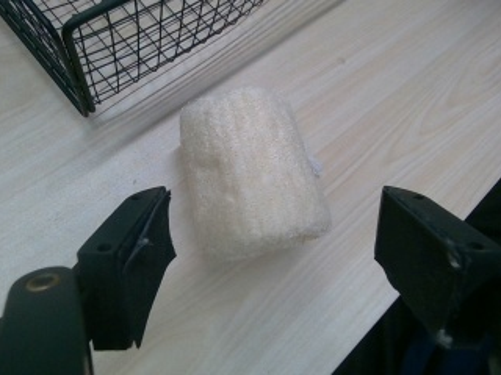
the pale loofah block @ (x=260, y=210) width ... 57 millimeters.
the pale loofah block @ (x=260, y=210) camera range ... 143 millimeters.
